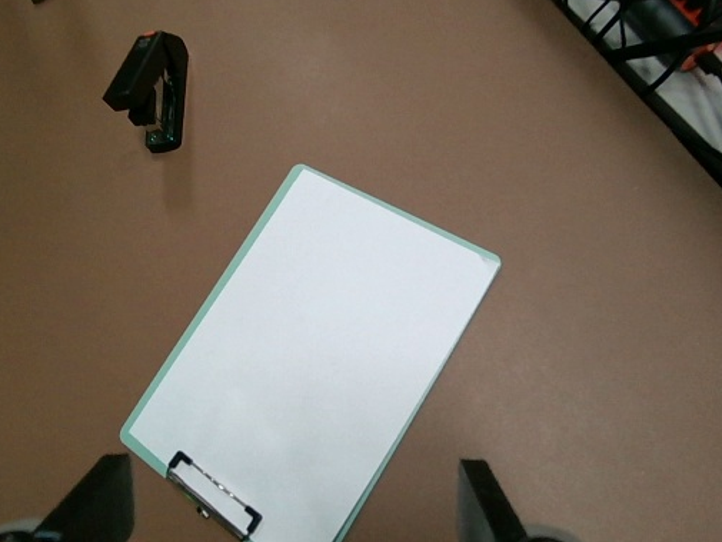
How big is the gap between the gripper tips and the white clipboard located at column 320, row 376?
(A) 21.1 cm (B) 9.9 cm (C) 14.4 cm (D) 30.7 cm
(D) 30.7 cm
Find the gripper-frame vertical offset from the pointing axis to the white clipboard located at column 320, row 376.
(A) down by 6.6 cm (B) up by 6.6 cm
(A) down by 6.6 cm
